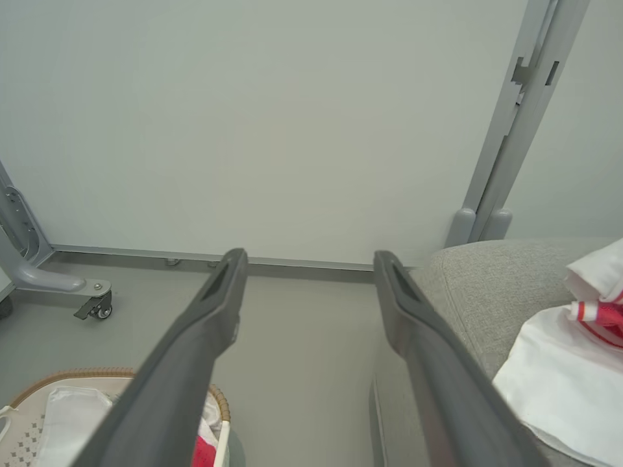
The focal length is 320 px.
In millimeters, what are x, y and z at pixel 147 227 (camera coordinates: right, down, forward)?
(-363, -13, 686)

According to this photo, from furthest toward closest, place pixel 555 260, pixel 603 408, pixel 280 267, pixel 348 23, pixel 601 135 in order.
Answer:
pixel 280 267 → pixel 601 135 → pixel 348 23 → pixel 555 260 → pixel 603 408

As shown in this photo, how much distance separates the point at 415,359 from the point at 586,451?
0.645ft

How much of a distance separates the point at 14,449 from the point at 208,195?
471 mm

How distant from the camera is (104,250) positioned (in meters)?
0.735

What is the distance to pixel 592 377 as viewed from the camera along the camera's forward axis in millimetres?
209

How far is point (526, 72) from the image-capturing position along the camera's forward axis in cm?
48.0

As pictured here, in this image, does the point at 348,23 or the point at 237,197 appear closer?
the point at 348,23

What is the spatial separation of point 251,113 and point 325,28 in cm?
17.2

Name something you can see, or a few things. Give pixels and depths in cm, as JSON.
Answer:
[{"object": "basket", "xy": [79, 373], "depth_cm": 40.8}, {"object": "castor", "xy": [97, 311], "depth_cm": 63.4}]

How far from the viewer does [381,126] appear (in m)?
0.533

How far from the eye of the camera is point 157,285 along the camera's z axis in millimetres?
747

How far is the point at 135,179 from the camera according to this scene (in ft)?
2.024

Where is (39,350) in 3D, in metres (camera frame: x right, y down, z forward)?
(-0.540, 0.234, 0.593)

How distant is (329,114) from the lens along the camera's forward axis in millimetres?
526

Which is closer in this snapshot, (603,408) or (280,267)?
(603,408)

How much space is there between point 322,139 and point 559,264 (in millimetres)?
380

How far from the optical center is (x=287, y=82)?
19.69 inches
